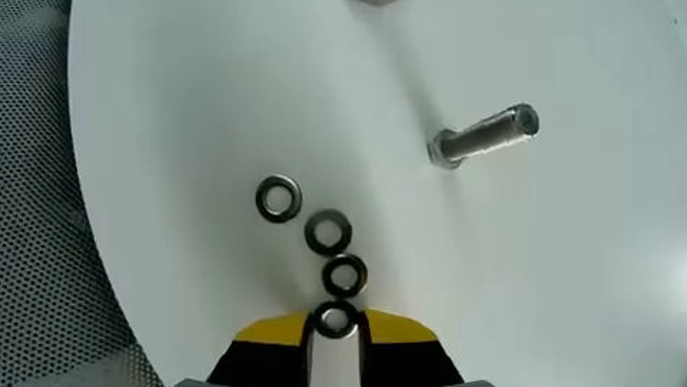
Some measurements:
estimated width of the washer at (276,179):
2 centimetres
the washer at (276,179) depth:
13 centimetres
